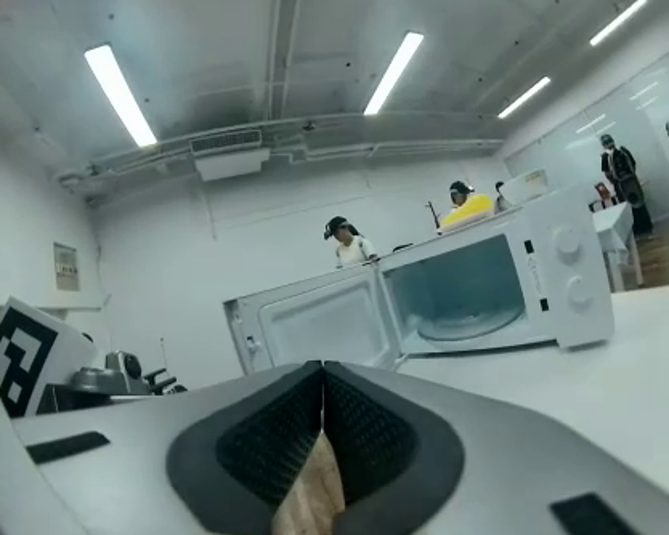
line length the spot at (429, 144) to the spot at (297, 103) (cm): 253
front-most of the spot at (297, 103), the spot at (429, 144): spot at (297, 103)
measured depth of the spot at (318, 101) (cm): 315
closer to camera (the spot at (450, 167) vs the spot at (358, 80)): spot at (358, 80)
depth order the spot at (462, 263) vs the spot at (425, 175) - farther: spot at (425, 175)
